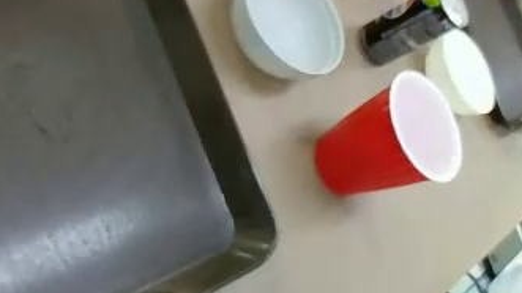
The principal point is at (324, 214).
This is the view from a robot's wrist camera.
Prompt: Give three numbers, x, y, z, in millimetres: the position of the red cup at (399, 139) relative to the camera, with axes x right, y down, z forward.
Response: (58, -58, 435)

